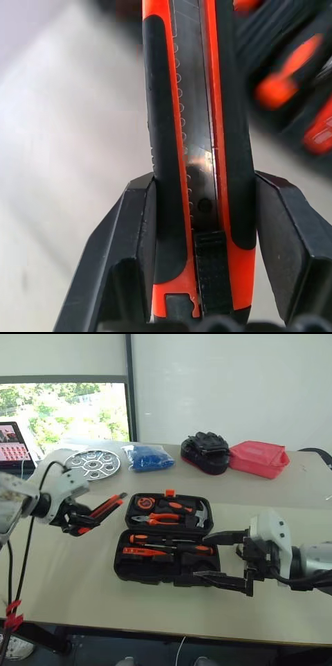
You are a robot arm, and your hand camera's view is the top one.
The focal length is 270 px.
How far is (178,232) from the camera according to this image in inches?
3.63

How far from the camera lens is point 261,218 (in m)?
0.086

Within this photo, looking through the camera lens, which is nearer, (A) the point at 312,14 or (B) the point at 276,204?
(B) the point at 276,204

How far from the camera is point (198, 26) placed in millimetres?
99

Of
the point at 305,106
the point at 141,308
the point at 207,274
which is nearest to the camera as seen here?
the point at 141,308

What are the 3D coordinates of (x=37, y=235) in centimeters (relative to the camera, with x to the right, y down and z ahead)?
(-9.3, 5.0, 20.1)

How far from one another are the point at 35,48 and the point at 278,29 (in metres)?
0.186

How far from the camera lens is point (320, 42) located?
0.575ft

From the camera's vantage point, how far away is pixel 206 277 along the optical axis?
0.091 meters

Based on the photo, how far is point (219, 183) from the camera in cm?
9.3

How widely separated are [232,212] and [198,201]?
12 mm

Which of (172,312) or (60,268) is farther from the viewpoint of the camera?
(60,268)

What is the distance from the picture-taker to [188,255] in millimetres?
93

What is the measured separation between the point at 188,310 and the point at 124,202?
0.153ft

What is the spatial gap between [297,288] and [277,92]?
138 mm

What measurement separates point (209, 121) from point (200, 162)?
0.050 feet

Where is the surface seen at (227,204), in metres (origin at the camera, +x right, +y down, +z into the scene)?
(0.021, 0.013, 0.092)

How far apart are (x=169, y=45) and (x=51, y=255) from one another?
6.55 inches

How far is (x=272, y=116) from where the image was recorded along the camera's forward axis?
0.179 metres

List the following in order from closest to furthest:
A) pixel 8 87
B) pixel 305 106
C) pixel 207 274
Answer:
pixel 207 274 → pixel 305 106 → pixel 8 87

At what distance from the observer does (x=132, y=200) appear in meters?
0.077

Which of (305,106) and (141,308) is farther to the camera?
(305,106)

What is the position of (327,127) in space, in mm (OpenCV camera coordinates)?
(102, -24, 166)
